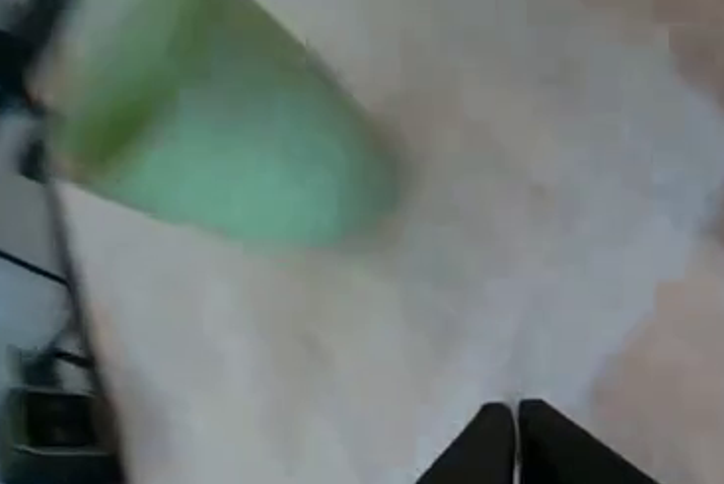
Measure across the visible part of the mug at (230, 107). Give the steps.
True span ≈ 7.7 cm
Opposite edges: (192, 223), (263, 8)
Span in the image = √((263 − 192)² + (223 − 8)²) = 226 px
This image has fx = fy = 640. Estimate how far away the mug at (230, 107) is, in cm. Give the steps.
Distance from the camera = focal length × true span ÷ span in the image = 640 × 7.7 ÷ 226 = 21.8 cm
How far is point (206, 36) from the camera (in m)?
0.196
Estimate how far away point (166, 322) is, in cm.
35.8
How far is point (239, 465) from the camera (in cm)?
29.3
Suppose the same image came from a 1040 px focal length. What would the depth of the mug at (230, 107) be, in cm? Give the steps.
Distance from the camera = focal length × true span ÷ span in the image = 1040 × 7.7 ÷ 226 = 35.4 cm
